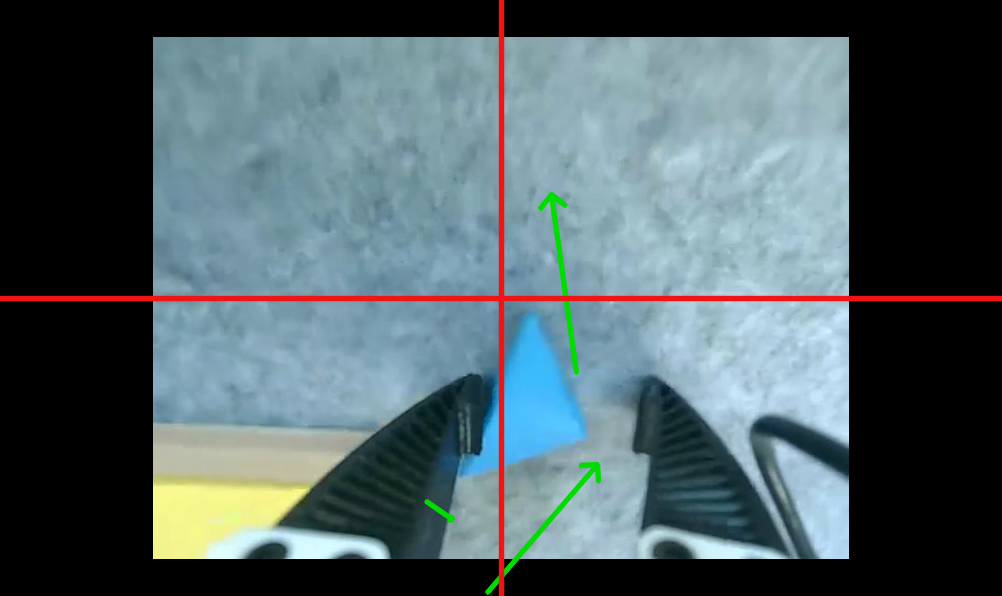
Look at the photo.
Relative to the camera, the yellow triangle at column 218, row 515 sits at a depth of 127 mm.
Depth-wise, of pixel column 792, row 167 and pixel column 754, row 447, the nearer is pixel column 792, row 167.
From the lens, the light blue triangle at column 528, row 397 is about 115 mm away.
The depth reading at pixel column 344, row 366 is 120 mm.
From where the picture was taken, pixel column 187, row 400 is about 125 mm away.
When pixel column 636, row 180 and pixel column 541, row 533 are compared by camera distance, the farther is pixel column 541, row 533.
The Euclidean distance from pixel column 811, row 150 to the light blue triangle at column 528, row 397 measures 78 mm.
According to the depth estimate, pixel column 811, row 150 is 97 mm from the camera.
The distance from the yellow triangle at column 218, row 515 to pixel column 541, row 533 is 86 mm.
